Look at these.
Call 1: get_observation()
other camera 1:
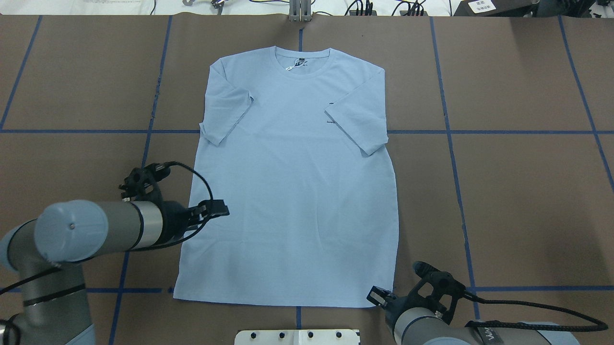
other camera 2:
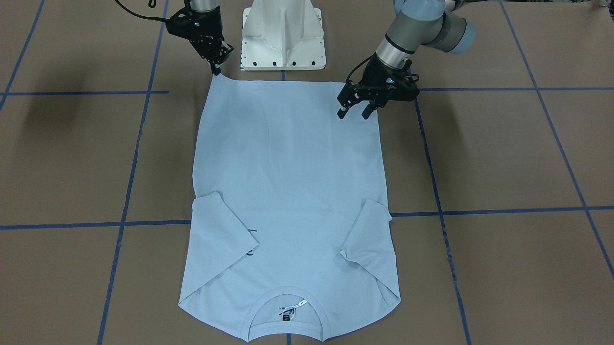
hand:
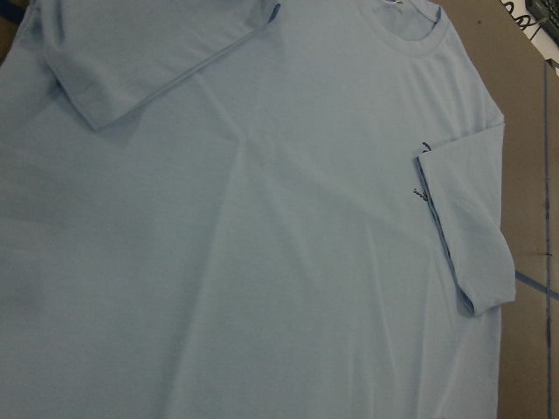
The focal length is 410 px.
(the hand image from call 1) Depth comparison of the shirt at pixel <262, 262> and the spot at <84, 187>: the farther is the shirt at pixel <262, 262>.
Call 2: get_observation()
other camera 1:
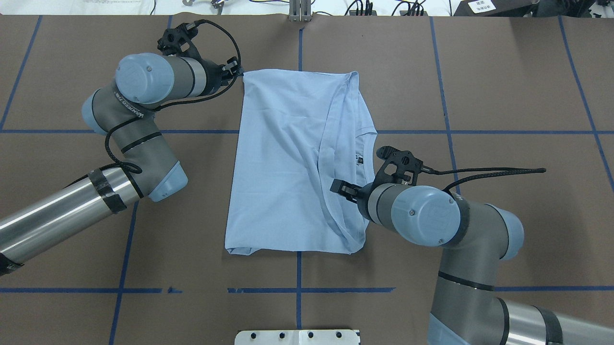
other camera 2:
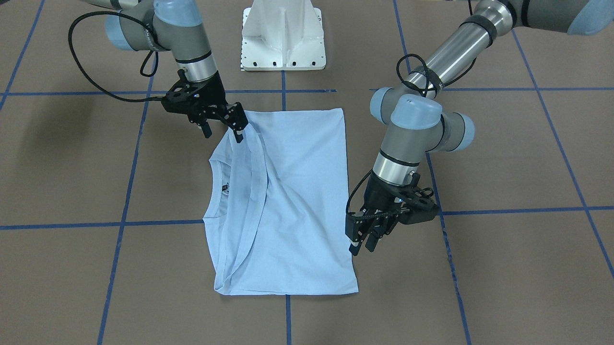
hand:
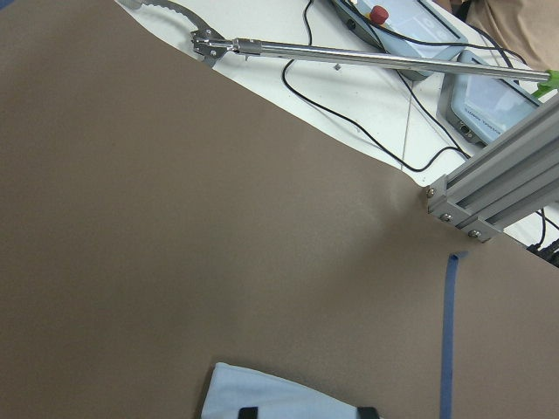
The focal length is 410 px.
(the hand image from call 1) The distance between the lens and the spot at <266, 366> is 242 millimeters.
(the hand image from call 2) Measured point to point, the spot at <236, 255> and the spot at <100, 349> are 95 millimeters apart.
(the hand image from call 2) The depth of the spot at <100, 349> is 207 millimeters.
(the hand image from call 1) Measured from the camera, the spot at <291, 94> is 279 millimeters away.
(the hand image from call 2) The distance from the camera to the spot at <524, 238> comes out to 591 millimeters.
